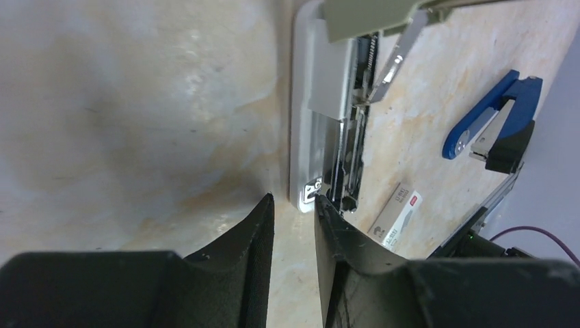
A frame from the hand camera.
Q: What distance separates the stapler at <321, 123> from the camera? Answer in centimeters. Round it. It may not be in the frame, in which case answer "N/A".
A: 14 cm
